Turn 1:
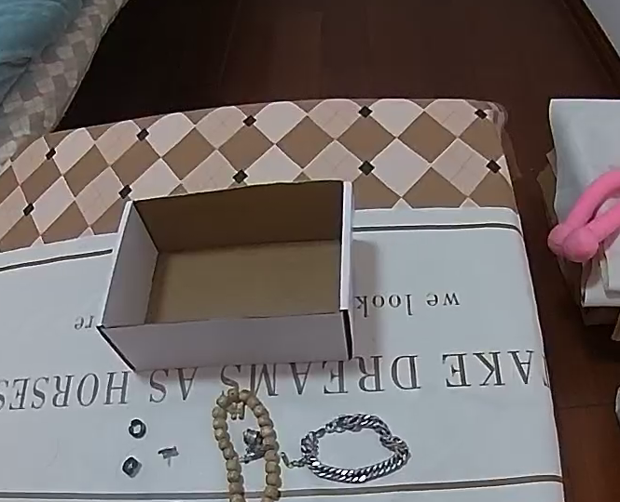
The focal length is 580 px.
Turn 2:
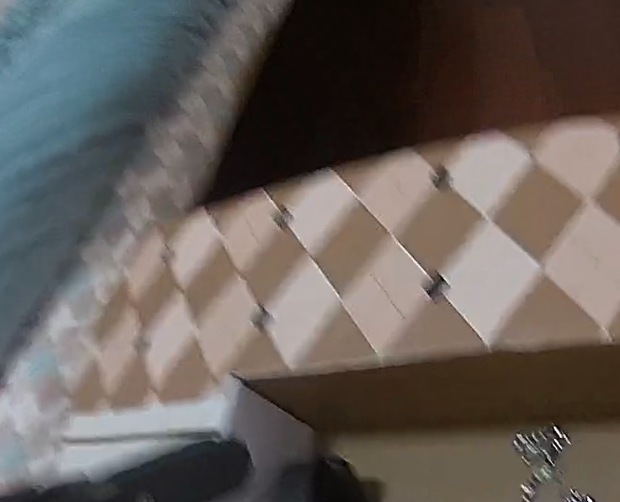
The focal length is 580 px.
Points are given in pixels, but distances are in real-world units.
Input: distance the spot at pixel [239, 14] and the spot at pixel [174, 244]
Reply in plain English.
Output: The distance is about 48.8 cm.
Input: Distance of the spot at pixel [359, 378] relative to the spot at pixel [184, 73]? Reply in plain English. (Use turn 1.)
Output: approx 127.4 cm
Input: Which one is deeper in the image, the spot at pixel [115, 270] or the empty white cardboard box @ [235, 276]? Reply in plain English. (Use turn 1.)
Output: The empty white cardboard box @ [235, 276] is more distant.
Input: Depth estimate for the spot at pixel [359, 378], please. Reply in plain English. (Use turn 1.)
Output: 41.9 cm, roughly.
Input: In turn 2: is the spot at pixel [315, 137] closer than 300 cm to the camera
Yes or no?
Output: yes
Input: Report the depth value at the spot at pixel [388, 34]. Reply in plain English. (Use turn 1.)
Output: Close to 150.1 cm.
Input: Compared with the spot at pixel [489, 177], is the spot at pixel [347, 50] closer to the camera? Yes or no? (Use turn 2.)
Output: no
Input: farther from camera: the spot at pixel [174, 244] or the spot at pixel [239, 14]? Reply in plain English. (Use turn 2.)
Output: That's the spot at pixel [239, 14].
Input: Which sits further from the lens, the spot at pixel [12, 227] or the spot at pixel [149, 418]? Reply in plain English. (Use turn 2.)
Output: The spot at pixel [12, 227] is the farther one.
